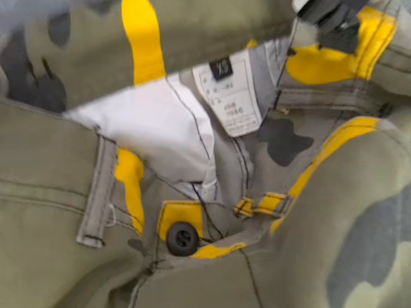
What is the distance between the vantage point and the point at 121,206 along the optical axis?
0.17 meters

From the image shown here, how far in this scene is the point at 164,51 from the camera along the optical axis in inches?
7.85

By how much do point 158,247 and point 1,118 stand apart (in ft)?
0.32

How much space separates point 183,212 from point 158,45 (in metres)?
0.09

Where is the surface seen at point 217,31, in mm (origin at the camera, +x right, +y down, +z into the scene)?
(4, -61, 208)

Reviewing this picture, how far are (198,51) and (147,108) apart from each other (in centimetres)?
4.1

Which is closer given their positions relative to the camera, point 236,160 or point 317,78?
point 317,78

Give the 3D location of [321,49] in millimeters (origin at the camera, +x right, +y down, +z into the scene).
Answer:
(51, -44, 184)

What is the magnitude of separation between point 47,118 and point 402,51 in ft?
0.51

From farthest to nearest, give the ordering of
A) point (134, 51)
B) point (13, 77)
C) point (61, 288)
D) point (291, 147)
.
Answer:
point (291, 147)
point (134, 51)
point (13, 77)
point (61, 288)

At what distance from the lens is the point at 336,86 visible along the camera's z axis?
0.19 metres

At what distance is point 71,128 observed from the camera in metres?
0.17

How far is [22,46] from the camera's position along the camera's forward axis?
0.17m

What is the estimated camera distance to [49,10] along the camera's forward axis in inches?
7.23

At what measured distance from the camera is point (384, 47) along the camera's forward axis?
171mm

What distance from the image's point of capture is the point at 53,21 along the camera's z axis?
183 millimetres

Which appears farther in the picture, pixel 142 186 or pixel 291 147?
pixel 291 147

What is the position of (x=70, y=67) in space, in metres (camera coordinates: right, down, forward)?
(-0.071, -0.042, 0.181)

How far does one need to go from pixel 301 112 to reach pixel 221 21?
0.210 ft

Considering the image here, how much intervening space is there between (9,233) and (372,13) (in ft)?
0.58

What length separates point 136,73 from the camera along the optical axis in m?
0.20

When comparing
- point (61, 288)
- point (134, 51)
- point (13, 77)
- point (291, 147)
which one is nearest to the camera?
point (61, 288)
